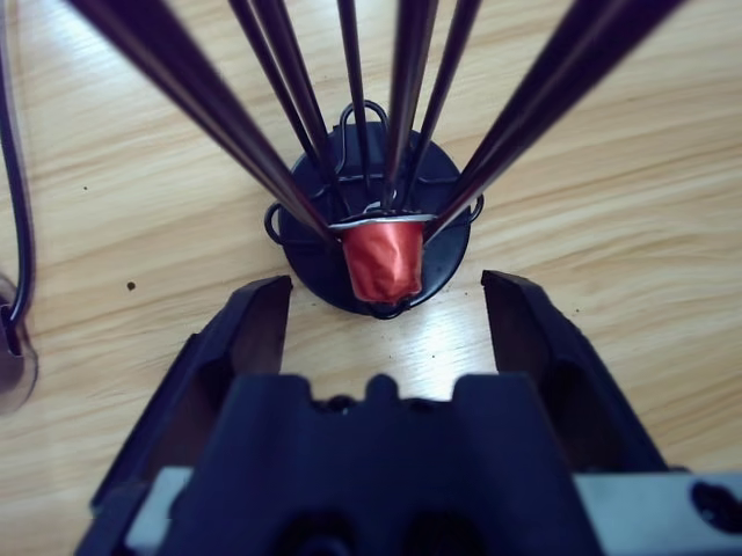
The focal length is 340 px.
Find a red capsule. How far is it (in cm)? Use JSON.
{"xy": [385, 258], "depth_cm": 10.3}
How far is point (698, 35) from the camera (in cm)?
20.6
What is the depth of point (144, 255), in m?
0.201
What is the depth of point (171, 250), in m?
0.202
